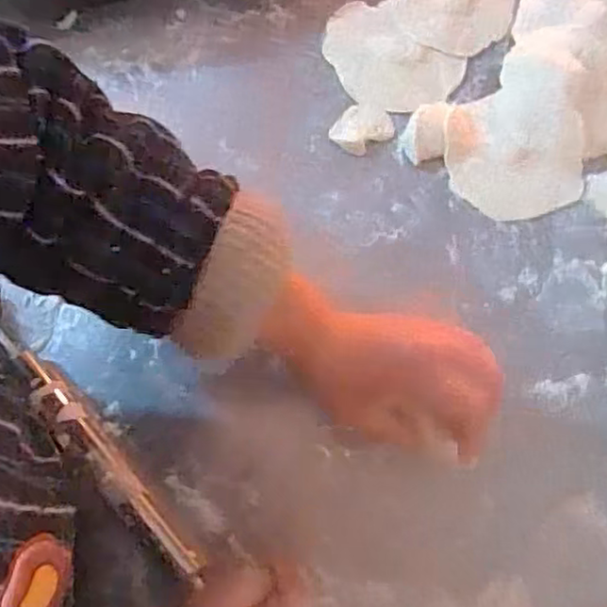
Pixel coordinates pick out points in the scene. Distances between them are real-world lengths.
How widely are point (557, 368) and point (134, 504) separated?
0.322 m

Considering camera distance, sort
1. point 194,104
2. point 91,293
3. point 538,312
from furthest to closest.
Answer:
point 194,104
point 538,312
point 91,293

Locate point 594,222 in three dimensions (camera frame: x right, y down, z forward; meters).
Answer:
(0.232, -0.064, 0.496)

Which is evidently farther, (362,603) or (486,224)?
(486,224)

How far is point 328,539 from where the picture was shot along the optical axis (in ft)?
1.461

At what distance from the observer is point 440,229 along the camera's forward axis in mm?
504

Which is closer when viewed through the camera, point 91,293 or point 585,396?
point 91,293

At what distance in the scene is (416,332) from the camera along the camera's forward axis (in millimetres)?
363

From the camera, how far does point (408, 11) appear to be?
54.3 cm

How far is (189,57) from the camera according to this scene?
548 mm

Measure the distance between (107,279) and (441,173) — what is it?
289 mm

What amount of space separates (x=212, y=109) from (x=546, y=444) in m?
0.374

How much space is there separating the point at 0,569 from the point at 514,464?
1.132ft

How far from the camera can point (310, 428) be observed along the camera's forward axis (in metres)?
0.466

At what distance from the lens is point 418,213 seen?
508 mm

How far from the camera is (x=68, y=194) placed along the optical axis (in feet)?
1.027

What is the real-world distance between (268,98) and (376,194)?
123 millimetres

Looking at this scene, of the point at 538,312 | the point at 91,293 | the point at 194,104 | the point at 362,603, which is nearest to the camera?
the point at 91,293

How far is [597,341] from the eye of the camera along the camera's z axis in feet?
1.551

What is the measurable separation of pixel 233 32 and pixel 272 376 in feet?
0.970

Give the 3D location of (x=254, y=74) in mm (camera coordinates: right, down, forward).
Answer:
(-40, -191, 543)

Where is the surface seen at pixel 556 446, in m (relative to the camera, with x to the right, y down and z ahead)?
(0.187, 0.106, 0.457)

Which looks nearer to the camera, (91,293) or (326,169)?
(91,293)
